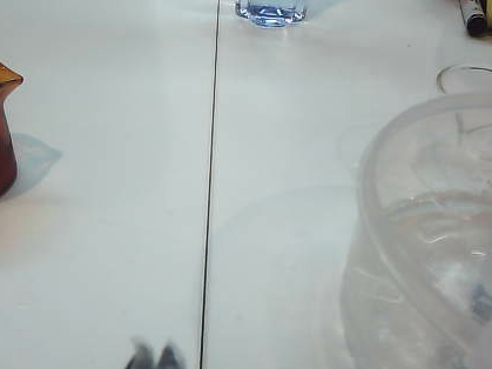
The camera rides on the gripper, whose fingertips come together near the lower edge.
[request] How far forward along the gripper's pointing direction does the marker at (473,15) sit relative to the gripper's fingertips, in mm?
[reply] 367 mm
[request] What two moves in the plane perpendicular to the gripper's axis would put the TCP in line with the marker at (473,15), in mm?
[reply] right 216 mm, down 53 mm
